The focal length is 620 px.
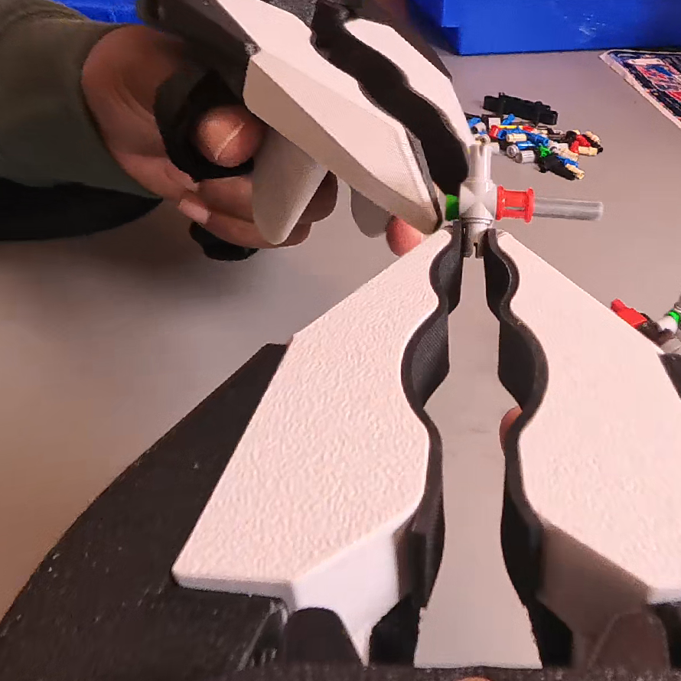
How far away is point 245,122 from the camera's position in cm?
19.0

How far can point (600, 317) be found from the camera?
9.5cm

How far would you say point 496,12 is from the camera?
1.553ft

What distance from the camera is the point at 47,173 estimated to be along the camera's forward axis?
0.994 feet

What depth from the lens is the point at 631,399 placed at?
0.080 meters

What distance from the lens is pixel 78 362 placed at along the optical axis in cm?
26.6

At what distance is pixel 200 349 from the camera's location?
266 mm

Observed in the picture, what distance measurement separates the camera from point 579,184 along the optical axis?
343mm

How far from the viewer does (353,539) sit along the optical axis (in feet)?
0.231
